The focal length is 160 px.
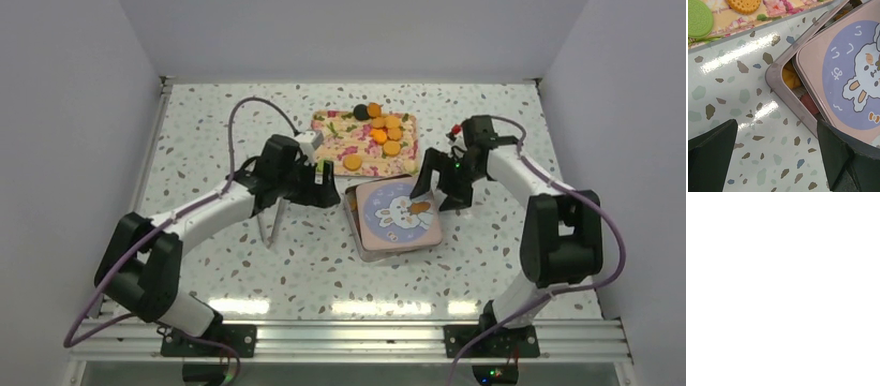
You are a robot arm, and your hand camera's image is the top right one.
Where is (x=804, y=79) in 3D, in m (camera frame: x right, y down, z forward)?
(0.026, -0.020, 0.198)

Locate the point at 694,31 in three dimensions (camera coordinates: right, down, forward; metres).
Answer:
(-0.106, -0.076, 0.183)

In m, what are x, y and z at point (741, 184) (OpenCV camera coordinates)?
(-0.064, 0.133, 0.230)

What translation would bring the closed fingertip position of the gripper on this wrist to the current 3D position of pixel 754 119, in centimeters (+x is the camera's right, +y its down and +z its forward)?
(-3.6, 0.9, 8.4)

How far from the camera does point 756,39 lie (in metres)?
0.225

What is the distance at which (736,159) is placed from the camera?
8.83 inches

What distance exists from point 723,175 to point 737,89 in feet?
0.414

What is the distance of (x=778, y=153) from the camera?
9.91 inches

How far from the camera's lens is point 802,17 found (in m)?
0.253

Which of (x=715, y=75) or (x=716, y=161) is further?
(x=715, y=75)

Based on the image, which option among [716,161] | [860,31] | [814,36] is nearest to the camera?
[716,161]

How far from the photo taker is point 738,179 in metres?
0.228

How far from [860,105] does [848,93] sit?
28 mm

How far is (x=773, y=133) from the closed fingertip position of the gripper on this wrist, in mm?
104

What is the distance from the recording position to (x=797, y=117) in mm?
261

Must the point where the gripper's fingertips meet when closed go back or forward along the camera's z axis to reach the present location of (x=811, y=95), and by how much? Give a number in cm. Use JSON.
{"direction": "forward", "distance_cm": 6.0}

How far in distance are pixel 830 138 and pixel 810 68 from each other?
109 millimetres

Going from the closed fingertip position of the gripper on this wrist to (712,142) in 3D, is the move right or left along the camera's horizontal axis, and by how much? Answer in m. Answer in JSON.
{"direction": "left", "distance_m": 0.037}

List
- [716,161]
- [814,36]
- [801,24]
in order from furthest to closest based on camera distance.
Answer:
[801,24] → [814,36] → [716,161]

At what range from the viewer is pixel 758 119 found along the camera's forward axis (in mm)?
234

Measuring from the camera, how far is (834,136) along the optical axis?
0.327 feet

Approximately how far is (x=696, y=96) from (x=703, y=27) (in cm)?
8.5

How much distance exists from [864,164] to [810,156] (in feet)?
0.759

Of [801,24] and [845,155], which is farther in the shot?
[801,24]

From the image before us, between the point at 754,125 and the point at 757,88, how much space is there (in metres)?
0.055

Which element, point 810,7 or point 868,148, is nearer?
point 868,148

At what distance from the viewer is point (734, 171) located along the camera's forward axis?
0.736 feet
